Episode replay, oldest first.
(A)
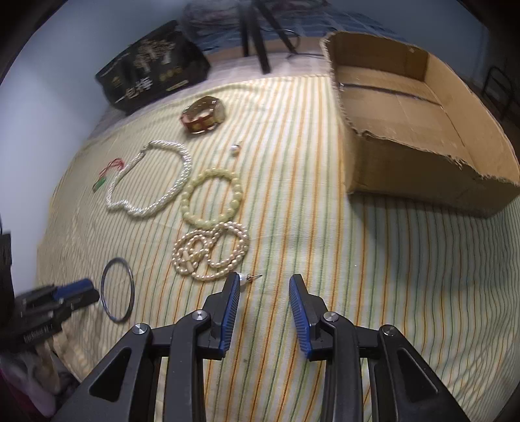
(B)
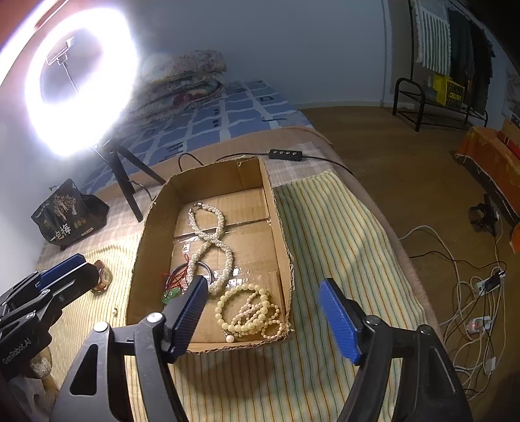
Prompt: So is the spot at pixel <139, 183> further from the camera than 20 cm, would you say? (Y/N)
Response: Y

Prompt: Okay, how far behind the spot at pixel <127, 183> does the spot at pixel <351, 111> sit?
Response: approx. 102.2 cm

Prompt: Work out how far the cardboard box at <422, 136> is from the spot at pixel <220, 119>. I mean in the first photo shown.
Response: approx. 23.0 cm

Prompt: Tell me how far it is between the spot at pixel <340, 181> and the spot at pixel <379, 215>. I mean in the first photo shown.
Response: approx. 4.1 cm

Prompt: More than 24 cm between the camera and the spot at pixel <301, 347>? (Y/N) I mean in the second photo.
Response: N

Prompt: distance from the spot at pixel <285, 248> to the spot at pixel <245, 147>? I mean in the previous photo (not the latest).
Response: approx. 10.8 cm

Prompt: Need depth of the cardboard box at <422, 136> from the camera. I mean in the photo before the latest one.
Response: approx. 13.8 cm

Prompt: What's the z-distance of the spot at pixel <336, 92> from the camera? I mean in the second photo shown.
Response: approx. 135.8 cm

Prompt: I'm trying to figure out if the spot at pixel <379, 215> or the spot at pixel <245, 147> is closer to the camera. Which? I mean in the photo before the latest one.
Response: the spot at pixel <379, 215>

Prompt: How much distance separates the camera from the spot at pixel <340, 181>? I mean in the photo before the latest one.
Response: approx. 14.7 cm

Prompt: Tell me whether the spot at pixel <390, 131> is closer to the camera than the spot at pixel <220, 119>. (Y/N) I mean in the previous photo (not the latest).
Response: Y

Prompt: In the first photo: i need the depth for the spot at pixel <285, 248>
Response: approx. 13.9 cm

